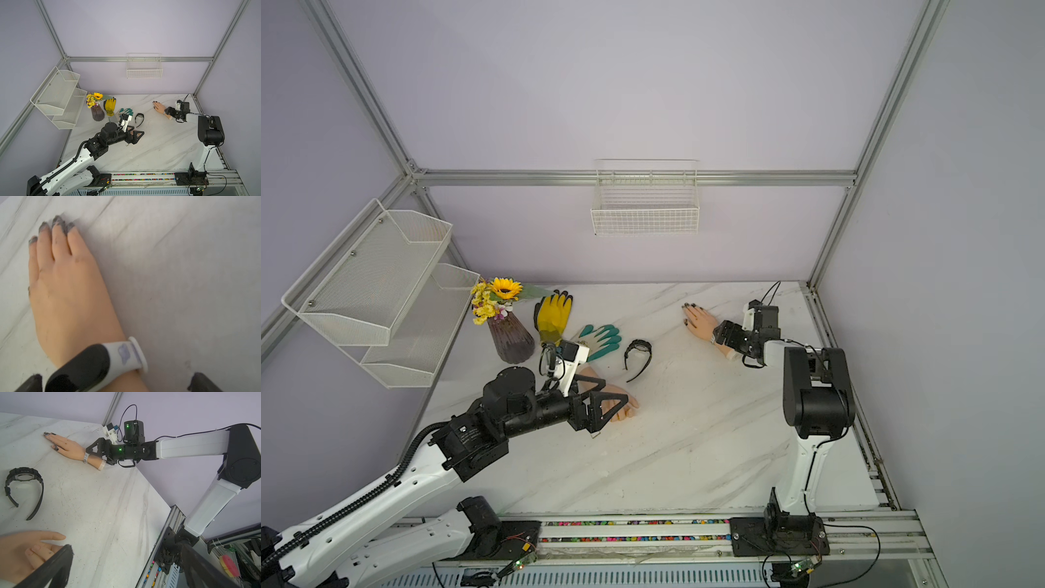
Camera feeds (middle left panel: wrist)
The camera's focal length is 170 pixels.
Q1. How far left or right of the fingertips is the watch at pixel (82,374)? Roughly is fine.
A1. 2 cm left

